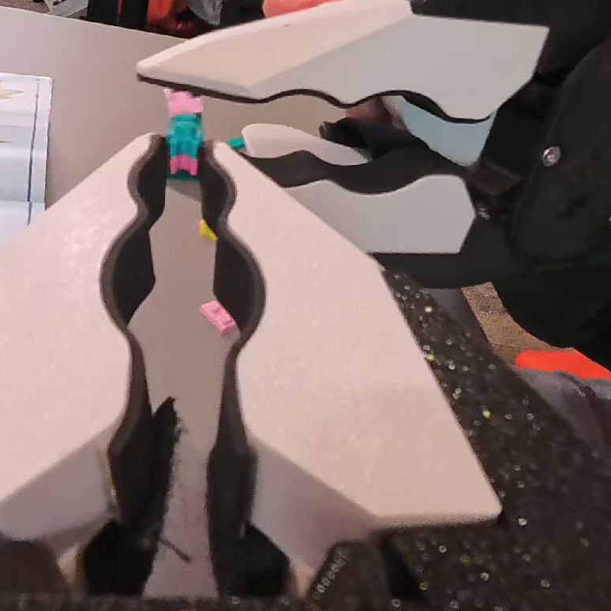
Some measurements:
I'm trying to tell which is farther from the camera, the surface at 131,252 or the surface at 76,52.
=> the surface at 76,52
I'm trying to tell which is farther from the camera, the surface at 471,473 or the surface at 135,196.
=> the surface at 135,196
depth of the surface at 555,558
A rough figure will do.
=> around 0.07m
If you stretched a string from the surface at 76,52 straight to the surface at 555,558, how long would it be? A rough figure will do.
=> around 0.53m
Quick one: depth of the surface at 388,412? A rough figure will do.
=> around 0.08m
